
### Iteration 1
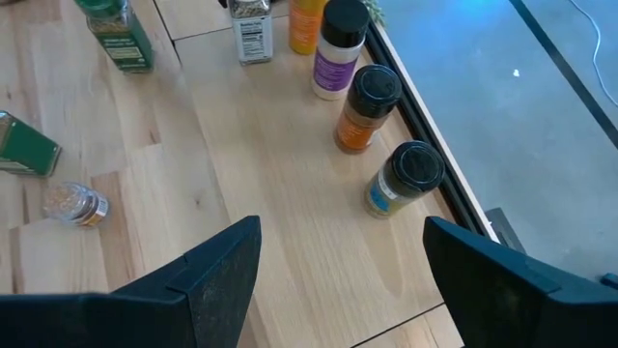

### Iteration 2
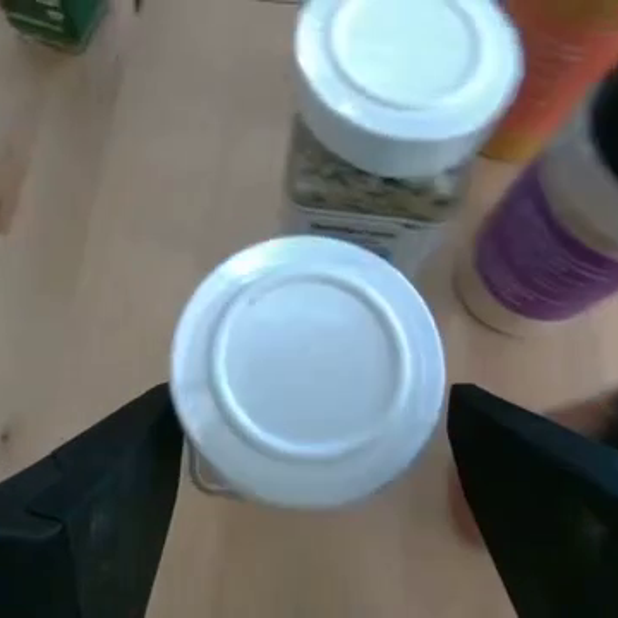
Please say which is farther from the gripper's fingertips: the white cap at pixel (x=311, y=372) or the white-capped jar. the white-capped jar
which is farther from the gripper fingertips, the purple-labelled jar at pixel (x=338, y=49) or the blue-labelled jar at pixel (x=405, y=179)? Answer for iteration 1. the purple-labelled jar
